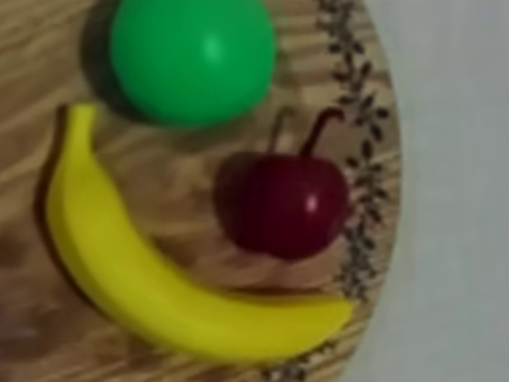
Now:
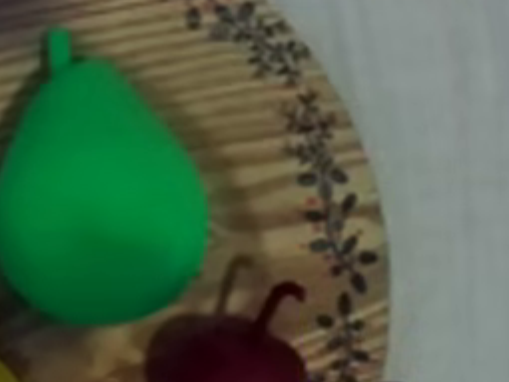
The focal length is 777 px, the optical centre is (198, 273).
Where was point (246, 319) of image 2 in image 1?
[291, 155]
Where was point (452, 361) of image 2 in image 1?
[451, 213]
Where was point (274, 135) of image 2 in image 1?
[309, 13]
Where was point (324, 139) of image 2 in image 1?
[346, 18]
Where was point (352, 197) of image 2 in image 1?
[368, 64]
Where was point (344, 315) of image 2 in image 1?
[366, 158]
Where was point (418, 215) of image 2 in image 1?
[418, 89]
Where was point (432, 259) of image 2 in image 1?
[430, 126]
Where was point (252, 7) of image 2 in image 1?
out of view
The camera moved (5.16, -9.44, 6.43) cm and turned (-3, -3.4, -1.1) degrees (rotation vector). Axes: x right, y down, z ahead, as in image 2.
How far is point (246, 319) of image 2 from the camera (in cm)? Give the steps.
Match in image 1: (291, 155)
Lens distortion: small
With the camera's turn undone = (291, 155) rotated by (3, 3.4, 1.1) degrees = (342, 114)
Parallax in y = 114 - 319 = -205 px
Pixels from centre = 114 - 273 = -159 px
Depth = (focal length * move down - pixels from centre * move ahead) / parallax = (777 * (-9.44) - (-159) * 6.43) / (-205) = (-7334.88 - (-1022.37)) / (-205) = -6312.51 / (-205) = 30.8 cm
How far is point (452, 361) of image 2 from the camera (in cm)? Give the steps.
Match in image 1: (451, 213)
Lens distortion: too large to triangulate
Depth by eye ≈ 34.9 cm
